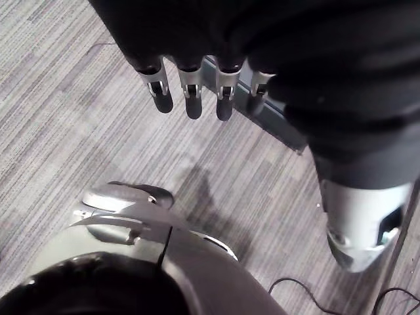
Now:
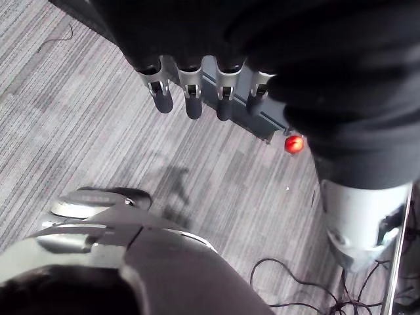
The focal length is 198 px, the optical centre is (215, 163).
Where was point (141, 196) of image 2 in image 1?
[164, 195]
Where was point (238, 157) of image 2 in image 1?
[265, 166]
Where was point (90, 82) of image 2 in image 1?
[129, 84]
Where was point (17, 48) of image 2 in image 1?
[69, 50]
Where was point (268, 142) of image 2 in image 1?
[299, 153]
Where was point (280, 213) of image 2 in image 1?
[307, 231]
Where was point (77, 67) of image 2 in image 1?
[119, 69]
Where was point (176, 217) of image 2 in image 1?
[196, 220]
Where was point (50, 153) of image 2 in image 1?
[88, 147]
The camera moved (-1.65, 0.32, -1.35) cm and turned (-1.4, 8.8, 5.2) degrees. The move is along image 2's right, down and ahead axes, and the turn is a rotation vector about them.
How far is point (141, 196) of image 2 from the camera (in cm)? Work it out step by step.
In image 1: (164, 195)
Lens distortion: small
With the camera's turn undone = (164, 195) rotated by (1.4, -8.8, -5.2) degrees = (133, 198)
Parallax in x = 133 - 141 = -8 px, too small to triangulate
Estimated depth ≈ 56.4 cm
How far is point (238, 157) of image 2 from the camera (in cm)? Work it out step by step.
In image 1: (265, 166)
Lens distortion: small
With the camera's turn undone = (265, 166) rotated by (1.4, -8.8, -5.2) degrees = (234, 158)
Parallax in x = 234 - 238 = -4 px, too small to triangulate
Estimated depth ≈ 67.7 cm
